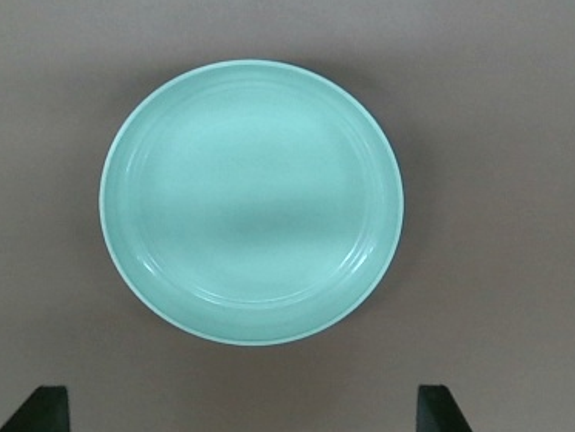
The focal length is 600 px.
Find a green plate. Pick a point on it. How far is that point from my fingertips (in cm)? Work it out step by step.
Where the fingertips would meet: at (244, 399), depth ≈ 16.4 cm
Green plate: at (252, 198), depth ≈ 40.9 cm
Forward = object depth − fingertip depth = 40.9 − 16.4 = 24.5 cm
Right of the fingertips ≈ -1.0 cm
Down from the fingertips ≈ -4.5 cm
Total distance = √(forward² + right² + down²) = √(24.5² + (-1.0)² + (-4.5)²) = 24.9 cm
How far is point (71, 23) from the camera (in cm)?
37.9
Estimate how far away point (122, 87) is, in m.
0.390
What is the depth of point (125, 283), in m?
0.429
